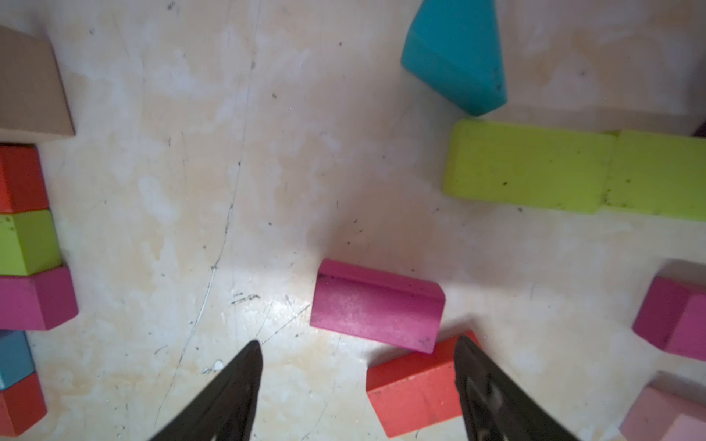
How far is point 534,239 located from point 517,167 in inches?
1.57

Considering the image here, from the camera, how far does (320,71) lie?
0.113 m

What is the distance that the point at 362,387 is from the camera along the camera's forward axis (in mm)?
140

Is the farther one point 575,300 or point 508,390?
point 575,300

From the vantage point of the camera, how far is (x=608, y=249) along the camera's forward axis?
0.384ft

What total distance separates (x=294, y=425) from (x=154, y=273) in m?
0.115

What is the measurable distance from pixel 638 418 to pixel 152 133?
0.925 feet

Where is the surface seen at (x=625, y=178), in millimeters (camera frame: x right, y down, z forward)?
(108, -14, 98)

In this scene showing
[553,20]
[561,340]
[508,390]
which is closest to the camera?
[508,390]

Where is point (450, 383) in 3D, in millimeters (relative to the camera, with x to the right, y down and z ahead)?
(47, 75, 119)

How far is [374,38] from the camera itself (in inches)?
4.30

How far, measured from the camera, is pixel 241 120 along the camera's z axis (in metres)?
0.119

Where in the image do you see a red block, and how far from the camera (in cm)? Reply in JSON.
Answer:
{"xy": [413, 393], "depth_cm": 12.2}

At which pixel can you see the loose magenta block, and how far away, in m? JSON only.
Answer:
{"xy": [376, 305], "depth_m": 0.114}

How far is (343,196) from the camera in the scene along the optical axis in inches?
4.80

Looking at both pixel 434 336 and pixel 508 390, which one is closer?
pixel 508 390

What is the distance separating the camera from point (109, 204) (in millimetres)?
130

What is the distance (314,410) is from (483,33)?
0.185 metres

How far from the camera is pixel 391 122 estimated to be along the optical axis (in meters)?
0.115
